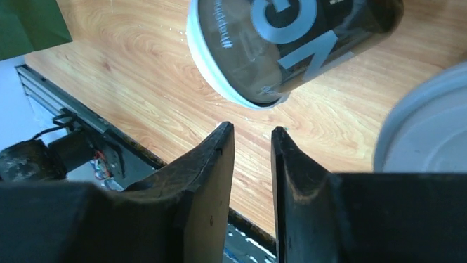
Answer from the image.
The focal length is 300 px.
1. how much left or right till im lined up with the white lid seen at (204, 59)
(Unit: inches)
0.9 in left.
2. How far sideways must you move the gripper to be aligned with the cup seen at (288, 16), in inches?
0.6 in right.
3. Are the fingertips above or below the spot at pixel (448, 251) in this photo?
Above.
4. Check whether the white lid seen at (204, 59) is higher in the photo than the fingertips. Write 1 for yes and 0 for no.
1.
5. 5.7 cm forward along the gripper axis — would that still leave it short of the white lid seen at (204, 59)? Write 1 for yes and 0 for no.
0
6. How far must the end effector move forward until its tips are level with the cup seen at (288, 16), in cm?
2.7 cm.
